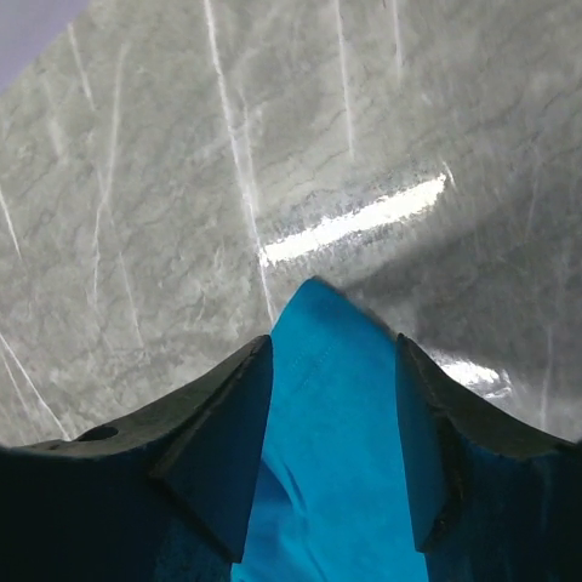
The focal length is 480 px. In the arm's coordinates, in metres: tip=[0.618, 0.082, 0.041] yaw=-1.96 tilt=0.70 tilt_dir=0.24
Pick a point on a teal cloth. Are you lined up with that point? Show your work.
Teal cloth: pixel (330, 518)
Where the gripper would land if lowered vertically: (355, 329)
Error right in the picture: about -0.011 m
Error up in the picture: about -0.088 m
Picture right, in the arm's axes = (cos(yaw), sin(yaw)) = (cos(-1.96), sin(-1.96)) = (-0.379, -0.925)
Picture up, in the arm's axes = (-sin(yaw), cos(yaw)) = (0.925, -0.379)
Move = error right * picture right + error up * picture up = -0.011 * (-0.379, -0.925) + (-0.088) * (0.925, -0.379) = (-0.077, 0.044) m
New position = tip + move = (0.618, 0.082) + (-0.077, 0.044) = (0.541, 0.126) m
Distance to move = sqrt((-0.077)^2 + 0.044^2) = 0.089 m
Lined up (within 0.02 m)? 0.089 >= 0.02, so no
